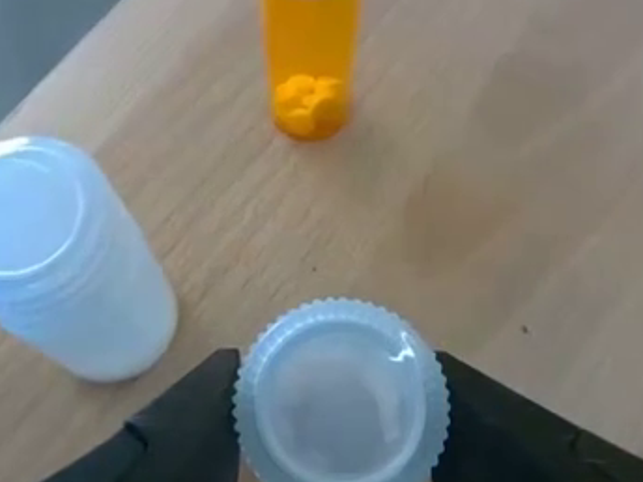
The ribbed white cap at pixel (243, 410) lies at roughly 84 millimetres from the camera.
The distance separating the ribbed white cap at pixel (243, 410) and the surface at (556, 271) is roughly 106 millimetres.
Along the camera's viewing axis, the surface at (556, 271) is 161 millimetres out.
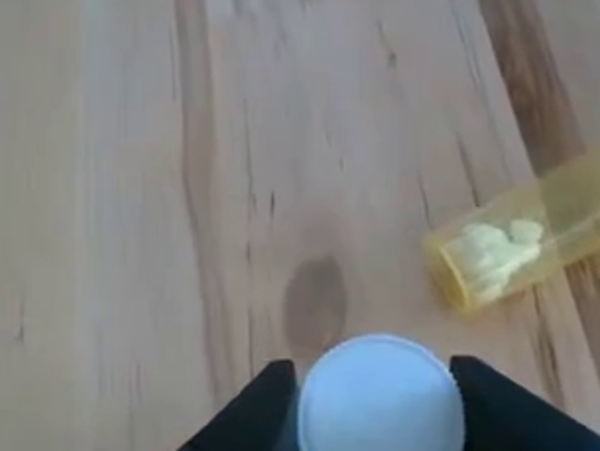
The yellow bottle at pixel (563, 227) lies at roughly 164 millimetres from the camera.
The distance separating the yellow bottle at pixel (563, 227) and the surface at (61, 310) is roughly 136 millimetres.
Along the camera's viewing axis, the surface at (482, 172) is 176 millimetres out.
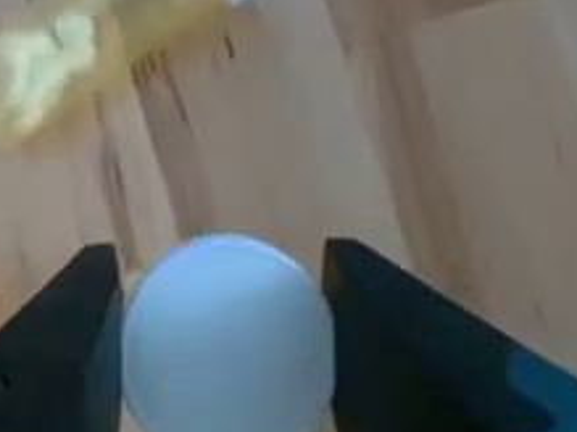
The surface at (212, 406) lies at roughly 97 millimetres from the camera.
The distance separating the surface at (212, 406) and the upright bottle at pixel (225, 349) is roughly 7 millimetres.
Along the camera's viewing axis, the surface at (451, 201) is 182 millimetres out.
